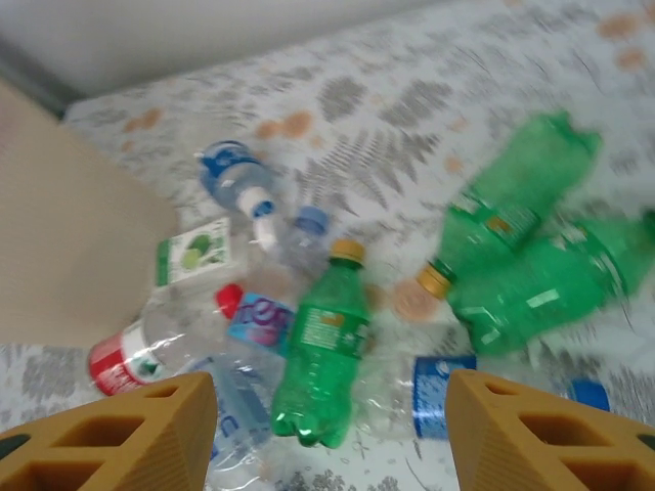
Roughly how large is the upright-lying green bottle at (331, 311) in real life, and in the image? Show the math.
Physical size ≈ 16.0 cm
Endpoints: (304, 445), (346, 240)
Size in pixels = sqrt((346 - 304)^2 + (445 - 240)^2) = 209 px
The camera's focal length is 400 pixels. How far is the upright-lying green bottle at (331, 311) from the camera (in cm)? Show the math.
Depth = focal length * physical size / size in pixels = 400 * 16.0 / 209 = 30.6 cm
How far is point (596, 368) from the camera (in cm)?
27.4
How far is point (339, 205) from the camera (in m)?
0.41
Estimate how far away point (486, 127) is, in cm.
37.0
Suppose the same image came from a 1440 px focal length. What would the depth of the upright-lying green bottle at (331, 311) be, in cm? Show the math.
Depth = focal length * physical size / size in pixels = 1440 * 16.0 / 209 = 110.2 cm
